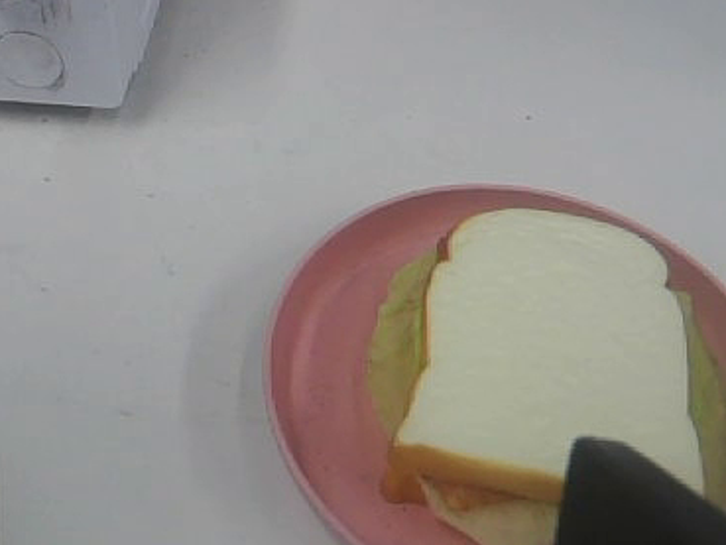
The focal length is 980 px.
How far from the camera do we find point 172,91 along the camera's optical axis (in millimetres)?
558

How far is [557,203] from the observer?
48.5 cm

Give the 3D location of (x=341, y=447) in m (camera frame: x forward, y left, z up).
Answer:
(0.405, 0.009, -0.072)

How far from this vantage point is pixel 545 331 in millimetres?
392

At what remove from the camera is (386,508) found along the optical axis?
389 millimetres

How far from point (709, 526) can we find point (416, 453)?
0.266 metres

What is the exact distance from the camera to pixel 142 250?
0.474m

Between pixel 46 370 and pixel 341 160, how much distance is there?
0.195m

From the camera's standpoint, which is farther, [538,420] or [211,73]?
[211,73]

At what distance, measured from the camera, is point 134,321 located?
445 mm

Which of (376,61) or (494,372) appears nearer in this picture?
(494,372)

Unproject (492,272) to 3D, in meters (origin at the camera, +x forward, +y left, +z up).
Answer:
(0.409, -0.053, 0.000)

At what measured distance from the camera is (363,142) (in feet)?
1.767

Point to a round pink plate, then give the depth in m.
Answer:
(317, 394), 0.420 m

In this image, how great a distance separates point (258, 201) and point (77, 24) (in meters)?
0.127

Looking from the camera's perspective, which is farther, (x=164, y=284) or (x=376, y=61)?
(x=376, y=61)

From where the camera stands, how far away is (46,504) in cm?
38.2

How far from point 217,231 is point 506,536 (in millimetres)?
206

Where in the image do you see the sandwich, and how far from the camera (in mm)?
[553,343], 389 mm
